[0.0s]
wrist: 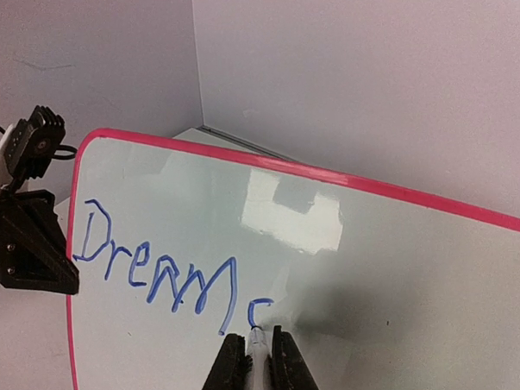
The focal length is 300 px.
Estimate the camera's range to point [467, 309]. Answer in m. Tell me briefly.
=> 0.107 metres from the camera.
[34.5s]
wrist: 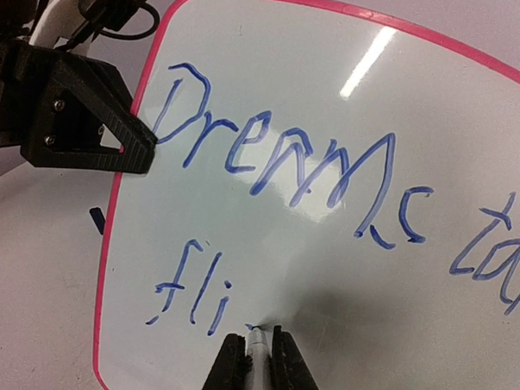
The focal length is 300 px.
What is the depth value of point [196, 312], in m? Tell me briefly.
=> Maybe 0.146 metres.
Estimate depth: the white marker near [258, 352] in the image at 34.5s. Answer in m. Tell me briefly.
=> Maybe 0.083 metres.
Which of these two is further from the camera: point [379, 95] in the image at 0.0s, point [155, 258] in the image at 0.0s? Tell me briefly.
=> I think point [379, 95] in the image at 0.0s.
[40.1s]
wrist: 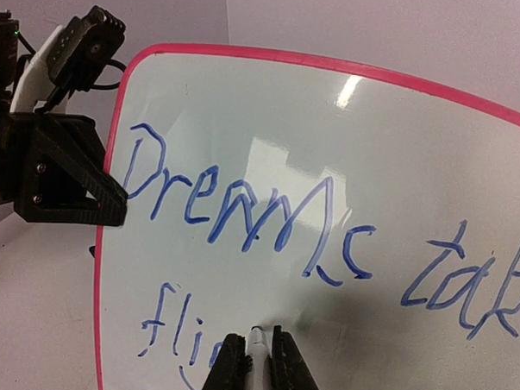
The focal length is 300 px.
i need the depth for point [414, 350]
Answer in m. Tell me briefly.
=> It's roughly 0.109 metres from the lens.
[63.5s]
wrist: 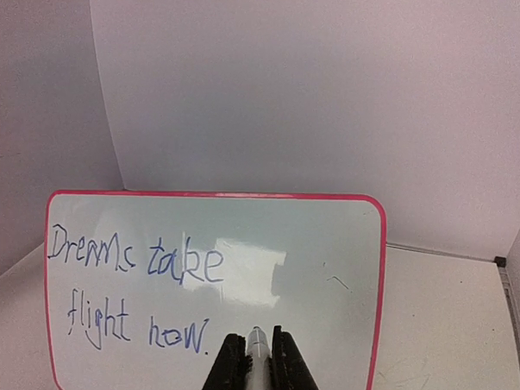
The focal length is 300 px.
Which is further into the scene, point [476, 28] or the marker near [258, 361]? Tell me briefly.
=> point [476, 28]
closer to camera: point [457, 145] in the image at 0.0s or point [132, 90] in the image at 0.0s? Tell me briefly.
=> Point [457, 145] in the image at 0.0s is nearer the lens.
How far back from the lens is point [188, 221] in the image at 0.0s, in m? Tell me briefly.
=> That's 0.148 metres.
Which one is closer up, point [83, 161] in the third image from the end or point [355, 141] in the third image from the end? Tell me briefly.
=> It looks like point [355, 141] in the third image from the end is nearer.
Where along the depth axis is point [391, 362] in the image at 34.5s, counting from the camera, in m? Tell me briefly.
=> The camera is 0.114 metres from point [391, 362] in the image at 34.5s.
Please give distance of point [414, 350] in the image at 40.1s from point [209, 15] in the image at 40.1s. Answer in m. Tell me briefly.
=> Roughly 0.734 metres in a straight line.
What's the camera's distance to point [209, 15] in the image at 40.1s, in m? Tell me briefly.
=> 0.616 metres, roughly.
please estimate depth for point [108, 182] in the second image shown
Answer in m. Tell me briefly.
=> Approximately 0.400 metres.
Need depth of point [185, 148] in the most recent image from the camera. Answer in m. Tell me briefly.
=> Depth: 0.765 metres.
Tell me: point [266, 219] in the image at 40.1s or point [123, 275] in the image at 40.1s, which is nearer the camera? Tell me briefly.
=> I'd say point [266, 219] in the image at 40.1s.
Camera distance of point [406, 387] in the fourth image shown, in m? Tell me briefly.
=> About 0.332 metres from the camera.
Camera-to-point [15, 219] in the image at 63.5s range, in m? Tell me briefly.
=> Approximately 0.604 metres.
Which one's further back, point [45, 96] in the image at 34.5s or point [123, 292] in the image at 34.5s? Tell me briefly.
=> Point [123, 292] in the image at 34.5s sits farther back.
